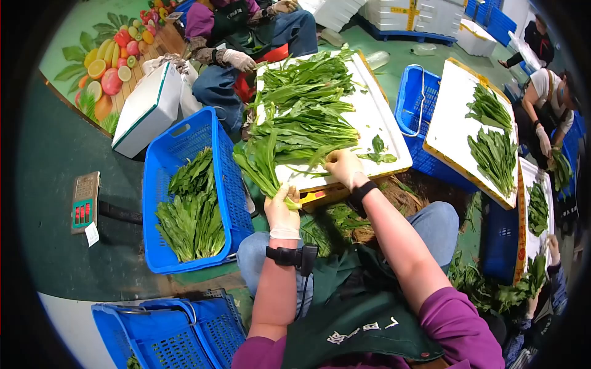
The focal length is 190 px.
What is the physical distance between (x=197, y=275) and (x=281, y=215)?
807mm

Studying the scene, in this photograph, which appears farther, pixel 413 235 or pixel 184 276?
pixel 184 276

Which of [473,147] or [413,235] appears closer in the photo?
[413,235]

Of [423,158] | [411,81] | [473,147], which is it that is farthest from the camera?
[411,81]

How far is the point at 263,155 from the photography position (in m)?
0.476

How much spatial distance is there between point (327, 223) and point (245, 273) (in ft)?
1.588

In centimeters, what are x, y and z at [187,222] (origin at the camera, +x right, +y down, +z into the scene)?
(-43.1, 15.2, 59.5)

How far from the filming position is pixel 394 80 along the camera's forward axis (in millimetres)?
1130

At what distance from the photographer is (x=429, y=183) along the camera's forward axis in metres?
0.780

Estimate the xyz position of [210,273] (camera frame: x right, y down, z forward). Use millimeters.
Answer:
(-482, 474, 808)

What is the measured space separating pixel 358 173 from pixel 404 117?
2.473 feet

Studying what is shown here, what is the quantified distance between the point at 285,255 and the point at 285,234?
42 mm

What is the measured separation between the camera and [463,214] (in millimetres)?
712

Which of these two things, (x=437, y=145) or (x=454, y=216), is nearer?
(x=454, y=216)

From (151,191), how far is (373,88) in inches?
39.82

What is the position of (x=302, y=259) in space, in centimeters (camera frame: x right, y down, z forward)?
(-0.4, 15.9, 36.2)

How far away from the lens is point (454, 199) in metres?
0.678

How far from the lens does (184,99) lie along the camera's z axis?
955 millimetres

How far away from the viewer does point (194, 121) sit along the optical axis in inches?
27.48

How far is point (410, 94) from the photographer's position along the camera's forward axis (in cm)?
82.3

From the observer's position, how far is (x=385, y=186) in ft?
2.452

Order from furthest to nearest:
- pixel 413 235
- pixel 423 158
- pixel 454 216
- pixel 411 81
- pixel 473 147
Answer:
pixel 411 81, pixel 423 158, pixel 473 147, pixel 454 216, pixel 413 235

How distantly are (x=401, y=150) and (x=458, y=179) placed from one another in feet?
1.691
